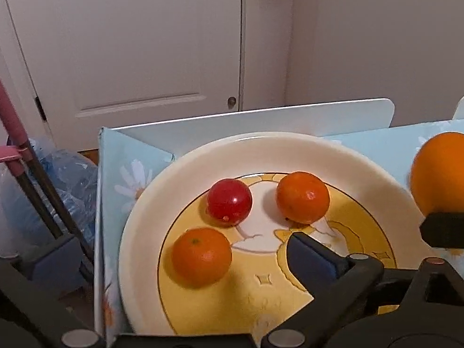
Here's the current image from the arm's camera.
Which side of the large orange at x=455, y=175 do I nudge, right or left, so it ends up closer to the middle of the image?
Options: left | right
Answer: right
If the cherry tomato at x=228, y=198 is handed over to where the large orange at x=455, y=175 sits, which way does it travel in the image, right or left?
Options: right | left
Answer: right
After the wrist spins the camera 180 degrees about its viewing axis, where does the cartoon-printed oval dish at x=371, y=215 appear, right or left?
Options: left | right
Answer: left
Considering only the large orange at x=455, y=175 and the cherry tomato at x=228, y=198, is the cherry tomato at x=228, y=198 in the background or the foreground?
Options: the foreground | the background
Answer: the background
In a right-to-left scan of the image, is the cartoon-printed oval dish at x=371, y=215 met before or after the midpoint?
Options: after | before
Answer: before
